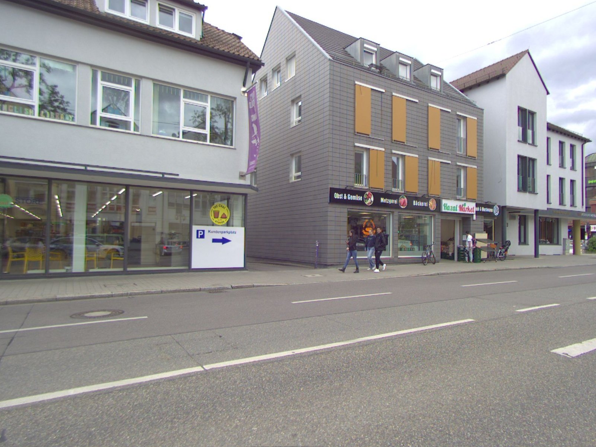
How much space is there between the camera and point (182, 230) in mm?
17207

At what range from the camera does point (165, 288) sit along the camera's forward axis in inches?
371

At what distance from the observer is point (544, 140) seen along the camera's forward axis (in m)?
32.6

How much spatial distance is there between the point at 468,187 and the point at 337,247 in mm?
10186

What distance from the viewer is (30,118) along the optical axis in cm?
1070

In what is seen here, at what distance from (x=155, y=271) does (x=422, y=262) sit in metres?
12.2

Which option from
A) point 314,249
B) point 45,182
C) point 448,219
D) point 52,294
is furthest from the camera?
point 448,219

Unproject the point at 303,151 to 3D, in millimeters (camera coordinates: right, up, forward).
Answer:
(248, 3373, 17963)

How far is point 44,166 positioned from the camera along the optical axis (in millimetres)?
9966

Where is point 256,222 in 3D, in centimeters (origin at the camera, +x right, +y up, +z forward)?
(-248, 8, 2212)

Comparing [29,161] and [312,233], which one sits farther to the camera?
[312,233]

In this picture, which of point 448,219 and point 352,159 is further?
point 448,219

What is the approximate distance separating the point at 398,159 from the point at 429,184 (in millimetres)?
2368

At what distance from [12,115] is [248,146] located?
289 inches

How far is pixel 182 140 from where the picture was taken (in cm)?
1315

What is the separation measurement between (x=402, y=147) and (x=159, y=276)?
44.6 feet

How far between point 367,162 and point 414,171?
10.9ft

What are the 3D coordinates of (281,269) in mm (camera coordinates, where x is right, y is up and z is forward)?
(-649, -1711, 14170)

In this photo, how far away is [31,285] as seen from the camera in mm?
8957

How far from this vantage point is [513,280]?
11731 millimetres

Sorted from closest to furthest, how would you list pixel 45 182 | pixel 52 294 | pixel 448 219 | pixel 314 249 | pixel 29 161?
pixel 52 294, pixel 29 161, pixel 45 182, pixel 314 249, pixel 448 219

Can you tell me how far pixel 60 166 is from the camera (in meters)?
10.1

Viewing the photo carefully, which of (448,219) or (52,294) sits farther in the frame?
(448,219)
